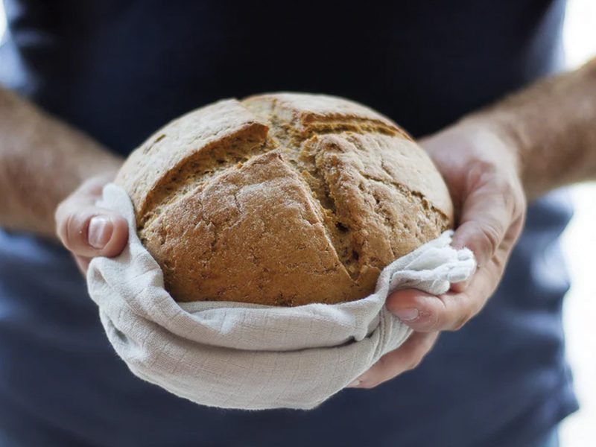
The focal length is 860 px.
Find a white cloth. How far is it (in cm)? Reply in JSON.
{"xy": [254, 331], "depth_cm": 48.8}
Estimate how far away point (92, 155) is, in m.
0.714
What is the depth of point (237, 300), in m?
0.503
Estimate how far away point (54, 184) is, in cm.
71.2
